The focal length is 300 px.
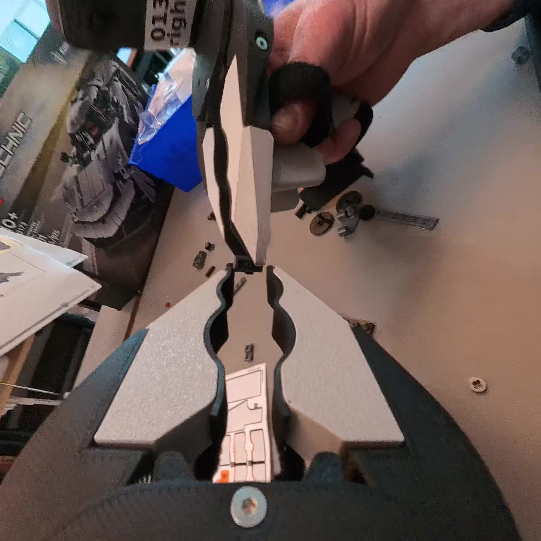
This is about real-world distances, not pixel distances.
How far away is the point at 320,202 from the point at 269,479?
0.243m

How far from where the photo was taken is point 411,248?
0.738ft

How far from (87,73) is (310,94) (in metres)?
0.514

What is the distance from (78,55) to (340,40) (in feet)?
1.678

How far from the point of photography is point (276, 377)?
0.076 meters

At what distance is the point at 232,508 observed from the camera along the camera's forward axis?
0.148ft

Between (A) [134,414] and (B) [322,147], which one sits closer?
(A) [134,414]

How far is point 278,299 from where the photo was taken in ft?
0.372

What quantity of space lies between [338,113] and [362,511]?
214mm

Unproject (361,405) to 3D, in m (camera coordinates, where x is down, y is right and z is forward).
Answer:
(0.032, 0.021, 0.069)

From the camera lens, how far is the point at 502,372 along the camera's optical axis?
0.160m

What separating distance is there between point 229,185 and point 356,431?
130 millimetres

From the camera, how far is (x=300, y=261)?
290 millimetres

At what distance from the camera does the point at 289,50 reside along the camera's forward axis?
0.188m

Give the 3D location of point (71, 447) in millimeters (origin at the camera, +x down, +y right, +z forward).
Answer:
(37, -41, 55)

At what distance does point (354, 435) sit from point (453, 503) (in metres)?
0.019

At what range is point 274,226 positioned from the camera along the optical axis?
33.7cm

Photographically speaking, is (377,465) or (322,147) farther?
(322,147)

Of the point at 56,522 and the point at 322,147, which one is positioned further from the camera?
the point at 322,147

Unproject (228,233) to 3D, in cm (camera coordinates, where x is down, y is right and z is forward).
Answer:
(-1.9, -2.4, 16.4)

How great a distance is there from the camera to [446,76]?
0.901 feet
